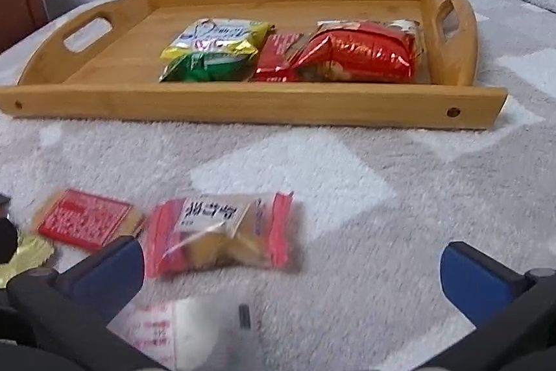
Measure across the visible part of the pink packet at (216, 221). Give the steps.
Real size ~ 3.3 cm
Edges: (215, 195), (219, 267)
Size in pixels = sqrt((219 - 215)**2 + (267 - 195)**2) = 72 px
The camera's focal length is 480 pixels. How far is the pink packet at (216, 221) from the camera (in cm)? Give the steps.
Distance from the camera = focal length * real size / size in pixels = 480 * 3.3 / 72 = 22.0 cm
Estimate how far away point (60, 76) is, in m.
0.38
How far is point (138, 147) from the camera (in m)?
0.30
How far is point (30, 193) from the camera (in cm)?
26.9
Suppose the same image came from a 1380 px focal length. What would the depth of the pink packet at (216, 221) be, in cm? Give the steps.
Distance from the camera = focal length * real size / size in pixels = 1380 * 3.3 / 72 = 63.2 cm
